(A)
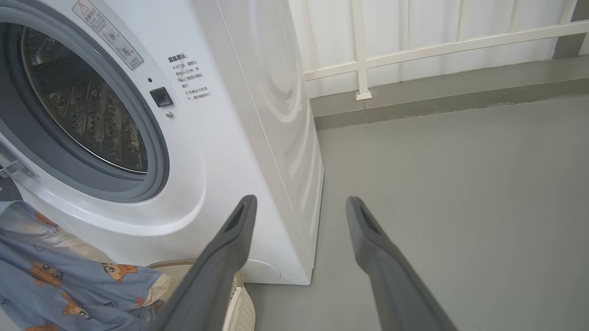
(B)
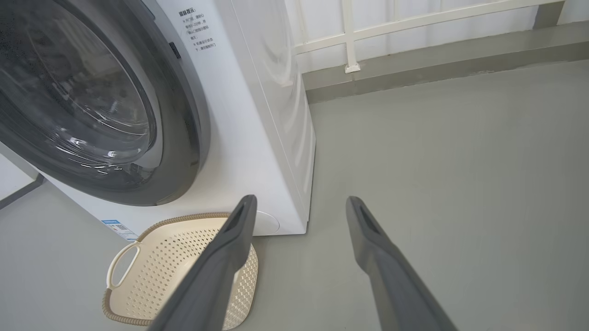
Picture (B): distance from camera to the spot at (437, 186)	0.537 m
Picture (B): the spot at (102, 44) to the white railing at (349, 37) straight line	0.894 m
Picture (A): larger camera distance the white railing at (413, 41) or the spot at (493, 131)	The white railing at (413, 41)
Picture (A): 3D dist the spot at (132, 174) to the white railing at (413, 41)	1.033 m
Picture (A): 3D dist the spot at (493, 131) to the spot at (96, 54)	1.012 m
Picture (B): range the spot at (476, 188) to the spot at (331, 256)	0.365 m
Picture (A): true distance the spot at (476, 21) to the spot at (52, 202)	1.376 m
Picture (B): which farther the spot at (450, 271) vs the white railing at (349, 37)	The white railing at (349, 37)
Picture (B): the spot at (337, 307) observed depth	0.398 m
